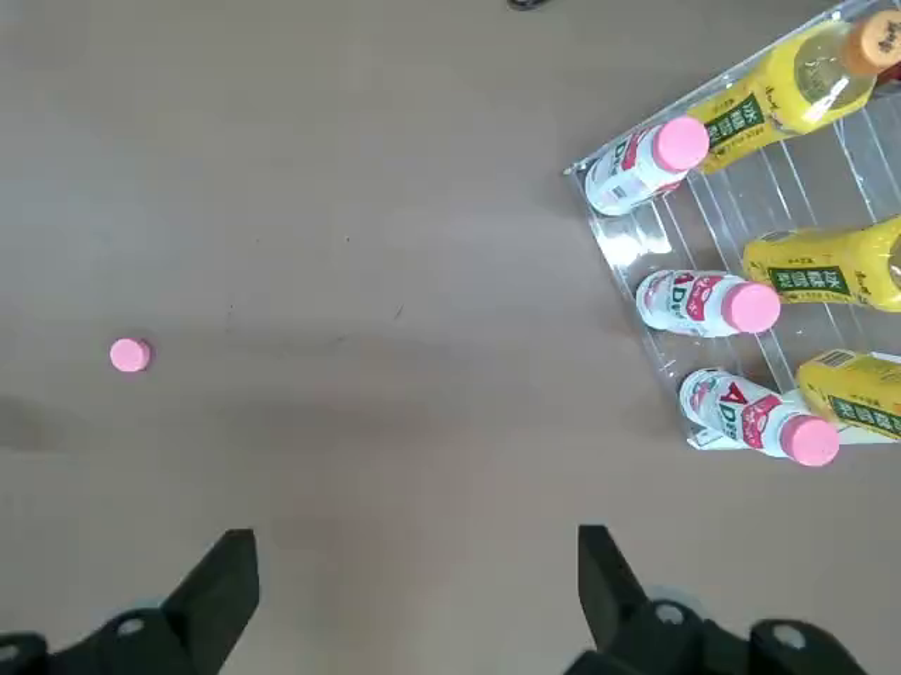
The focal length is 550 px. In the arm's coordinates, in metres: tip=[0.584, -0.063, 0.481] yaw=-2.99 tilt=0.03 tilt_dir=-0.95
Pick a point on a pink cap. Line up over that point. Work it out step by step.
Pink cap: at (680, 146)
Going straight down, the gripper lands at: (452, 352)
Gap right in the image ≈ 0.174 m
Gap up in the image ≈ 0.175 m
Image right, in the arm's axes = (cos(yaw), sin(yaw)) = (cos(-2.99), sin(-2.99)) = (-0.989, -0.151)
Image up, in the arm's axes = (-sin(yaw), cos(yaw)) = (0.151, -0.989)
Move = gap right × image right + gap up × image up = 0.174 × (-0.989, -0.151) + 0.175 × (0.151, -0.989) = (-0.146, -0.199) m
New position = tip + move = (0.584, -0.063) + (-0.146, -0.199) = (0.438, -0.262) m
Distance to move = √((-0.146)² + (-0.199)²) = 0.247 m
Lined up already (within 0.02 m)? 0.247 ≥ 0.02, so no
